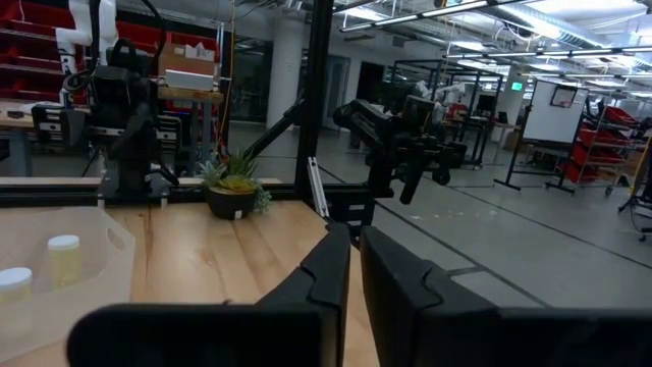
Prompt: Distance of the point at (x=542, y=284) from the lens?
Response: 2369 mm

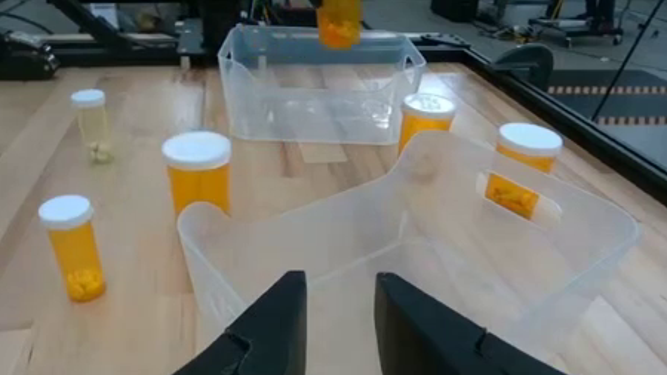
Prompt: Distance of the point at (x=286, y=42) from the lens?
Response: 629 mm

